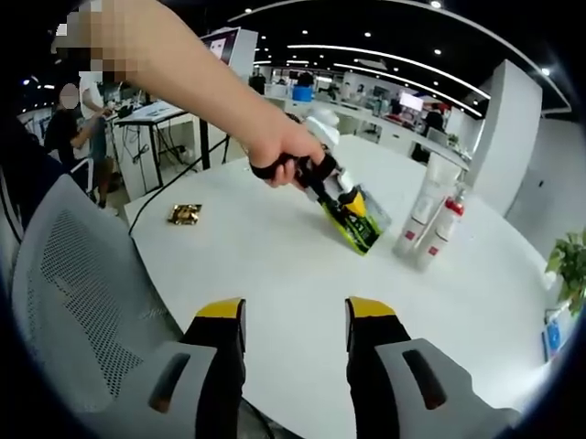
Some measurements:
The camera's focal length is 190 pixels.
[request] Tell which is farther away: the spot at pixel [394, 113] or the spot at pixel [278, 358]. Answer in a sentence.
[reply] Seen from the camera, of the spot at pixel [394, 113] and the spot at pixel [278, 358] the further one is the spot at pixel [394, 113].
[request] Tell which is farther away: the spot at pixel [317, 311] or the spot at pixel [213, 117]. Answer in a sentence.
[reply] Seen from the camera, of the spot at pixel [317, 311] and the spot at pixel [213, 117] the further one is the spot at pixel [317, 311].
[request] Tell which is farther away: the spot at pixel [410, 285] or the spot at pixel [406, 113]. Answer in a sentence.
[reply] Seen from the camera, of the spot at pixel [410, 285] and the spot at pixel [406, 113] the further one is the spot at pixel [406, 113].
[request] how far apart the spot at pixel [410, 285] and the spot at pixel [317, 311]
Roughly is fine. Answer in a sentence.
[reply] Taking depth into account, the spot at pixel [410, 285] and the spot at pixel [317, 311] are 17 cm apart.
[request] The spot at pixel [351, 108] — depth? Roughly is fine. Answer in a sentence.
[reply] The camera depth at the spot at pixel [351, 108] is 353 cm.
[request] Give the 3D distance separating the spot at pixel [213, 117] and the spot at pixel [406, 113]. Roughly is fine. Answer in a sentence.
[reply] The spot at pixel [406, 113] lies at a distance from the spot at pixel [213, 117] of about 492 cm.
